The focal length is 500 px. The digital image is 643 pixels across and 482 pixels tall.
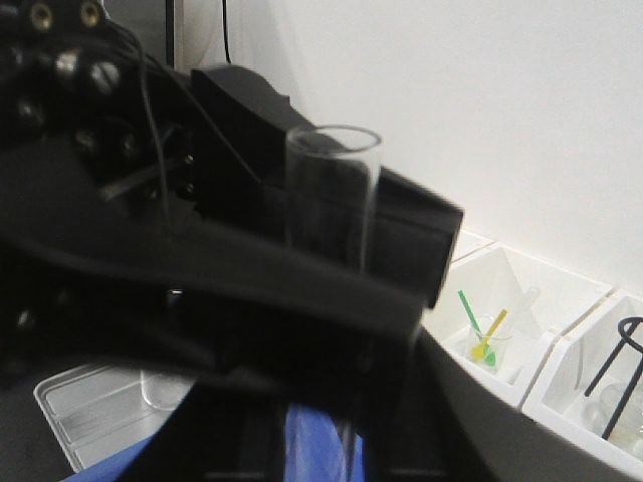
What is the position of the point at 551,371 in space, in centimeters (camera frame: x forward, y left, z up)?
(48.2, -22.4, -14.0)

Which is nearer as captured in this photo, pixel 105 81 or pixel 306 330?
pixel 306 330

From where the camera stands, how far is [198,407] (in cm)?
8.6

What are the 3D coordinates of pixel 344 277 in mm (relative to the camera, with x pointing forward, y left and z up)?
(84, -4, -9)

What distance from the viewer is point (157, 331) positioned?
0.293 feet

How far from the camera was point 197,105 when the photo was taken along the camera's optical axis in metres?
0.127

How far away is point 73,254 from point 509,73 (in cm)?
68.5

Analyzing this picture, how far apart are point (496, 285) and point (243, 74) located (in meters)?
0.637

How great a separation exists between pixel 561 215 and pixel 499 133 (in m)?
0.138

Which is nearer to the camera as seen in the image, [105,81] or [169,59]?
[105,81]

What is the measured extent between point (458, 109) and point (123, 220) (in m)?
0.703

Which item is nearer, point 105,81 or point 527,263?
point 105,81

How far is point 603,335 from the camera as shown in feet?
1.846

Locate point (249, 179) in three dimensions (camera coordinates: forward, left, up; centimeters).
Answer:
(12.7, 1.8, 1.2)

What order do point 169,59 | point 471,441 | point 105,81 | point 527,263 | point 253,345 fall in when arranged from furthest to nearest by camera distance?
point 169,59 → point 527,263 → point 105,81 → point 253,345 → point 471,441

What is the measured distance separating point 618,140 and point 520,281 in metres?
0.221

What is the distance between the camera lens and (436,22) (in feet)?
2.372

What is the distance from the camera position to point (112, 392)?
519mm

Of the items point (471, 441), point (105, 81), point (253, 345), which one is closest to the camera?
point (471, 441)

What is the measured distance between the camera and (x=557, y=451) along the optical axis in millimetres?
68

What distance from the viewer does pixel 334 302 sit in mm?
82

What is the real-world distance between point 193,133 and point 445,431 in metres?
0.094

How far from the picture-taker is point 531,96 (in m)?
0.649
